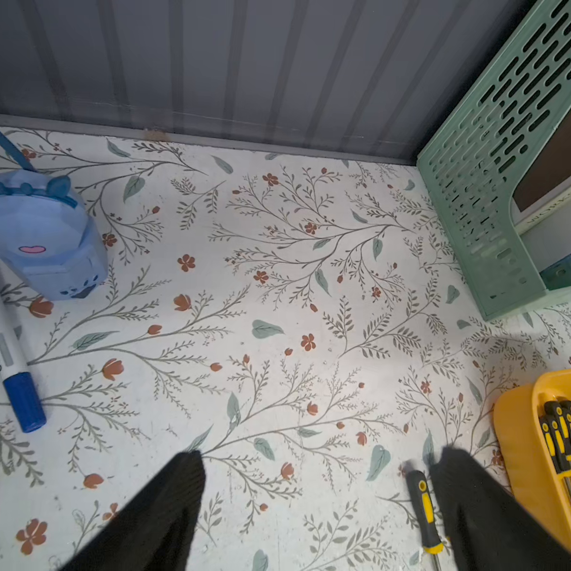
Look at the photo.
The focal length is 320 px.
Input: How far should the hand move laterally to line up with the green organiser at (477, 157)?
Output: 7.9 inches right
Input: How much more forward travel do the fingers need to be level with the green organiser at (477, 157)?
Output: 14.3 inches
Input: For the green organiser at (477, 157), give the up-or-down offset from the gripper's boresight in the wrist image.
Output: 1.6 inches up
